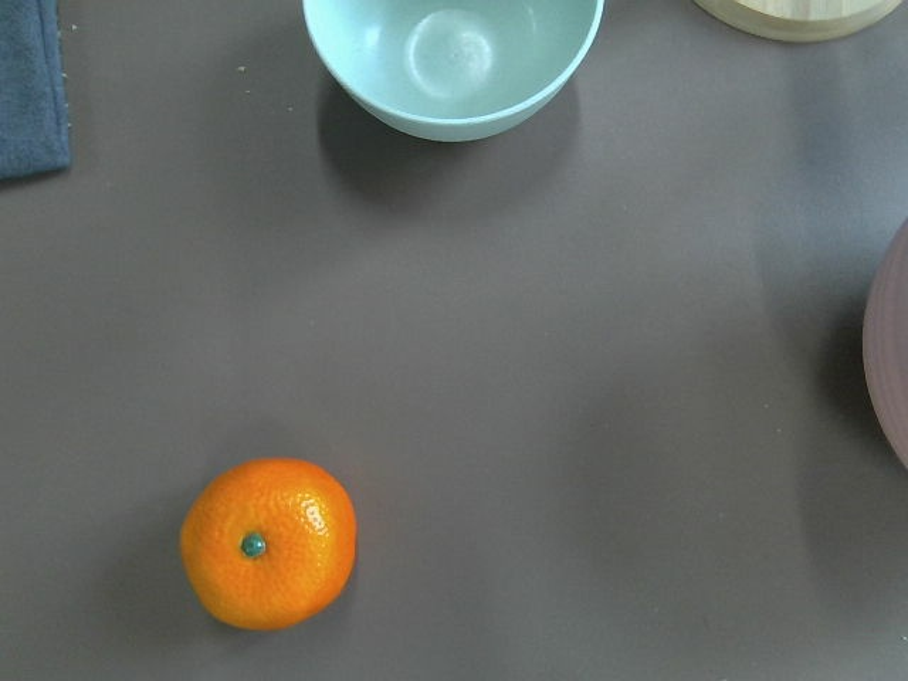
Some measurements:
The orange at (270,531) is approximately 2.8 inches in width.
